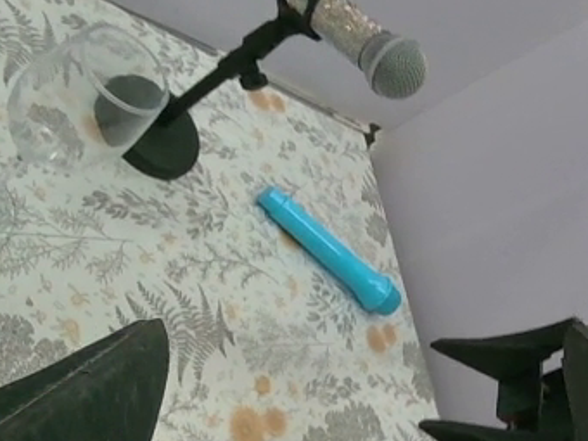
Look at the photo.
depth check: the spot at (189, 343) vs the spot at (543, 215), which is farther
It would be the spot at (543, 215).
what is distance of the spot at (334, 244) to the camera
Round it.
It's roughly 33 in from the lens.
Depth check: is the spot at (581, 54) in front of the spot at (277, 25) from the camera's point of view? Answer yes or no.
No
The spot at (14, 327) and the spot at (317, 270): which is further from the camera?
That's the spot at (317, 270).
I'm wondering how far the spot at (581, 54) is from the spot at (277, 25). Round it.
22 in
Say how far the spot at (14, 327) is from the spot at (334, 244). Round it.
About 16 in apart.
